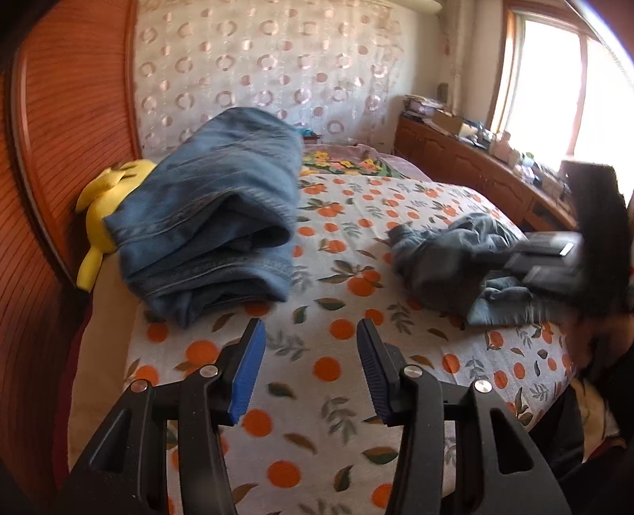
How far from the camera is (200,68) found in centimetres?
122.9

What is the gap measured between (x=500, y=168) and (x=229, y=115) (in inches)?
62.30

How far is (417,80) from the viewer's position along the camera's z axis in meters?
1.647

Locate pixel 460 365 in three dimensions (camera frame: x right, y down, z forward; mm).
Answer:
(133, 89, 175)

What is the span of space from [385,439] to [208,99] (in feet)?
6.797

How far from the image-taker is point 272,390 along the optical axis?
15.5 centimetres

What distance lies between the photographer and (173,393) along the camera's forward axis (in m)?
0.067

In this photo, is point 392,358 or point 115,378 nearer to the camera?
point 392,358

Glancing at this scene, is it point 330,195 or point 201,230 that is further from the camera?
point 330,195

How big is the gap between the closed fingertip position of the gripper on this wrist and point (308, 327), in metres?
0.067

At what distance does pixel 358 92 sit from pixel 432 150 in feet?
2.573

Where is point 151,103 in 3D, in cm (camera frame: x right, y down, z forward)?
(-122.7, -125.5, 127.2)

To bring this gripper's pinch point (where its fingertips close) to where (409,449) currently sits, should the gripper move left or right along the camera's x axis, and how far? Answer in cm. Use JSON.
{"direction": "right", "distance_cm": 2.4}

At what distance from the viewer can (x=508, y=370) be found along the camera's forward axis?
0.551ft

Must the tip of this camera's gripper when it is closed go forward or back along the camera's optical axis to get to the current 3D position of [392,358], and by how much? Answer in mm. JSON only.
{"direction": "back", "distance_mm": 48}

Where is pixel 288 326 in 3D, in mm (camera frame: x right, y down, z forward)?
(-19, 49, 195)

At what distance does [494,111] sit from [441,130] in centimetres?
56.3

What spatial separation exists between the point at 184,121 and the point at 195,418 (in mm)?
2085

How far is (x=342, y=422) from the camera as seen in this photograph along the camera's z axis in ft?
0.464

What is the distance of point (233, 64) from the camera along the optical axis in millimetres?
1288

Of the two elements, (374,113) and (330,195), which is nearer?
(330,195)

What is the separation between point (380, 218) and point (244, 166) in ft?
0.718

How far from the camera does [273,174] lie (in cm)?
18.9

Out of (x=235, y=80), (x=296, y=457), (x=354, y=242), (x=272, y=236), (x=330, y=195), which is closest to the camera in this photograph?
(x=296, y=457)

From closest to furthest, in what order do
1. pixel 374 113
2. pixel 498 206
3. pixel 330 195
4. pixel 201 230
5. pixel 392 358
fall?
pixel 392 358, pixel 201 230, pixel 330 195, pixel 498 206, pixel 374 113

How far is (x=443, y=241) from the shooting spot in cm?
20.5

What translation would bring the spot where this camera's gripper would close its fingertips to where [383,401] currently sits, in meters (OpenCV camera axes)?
(0.024, 0.010, -0.062)
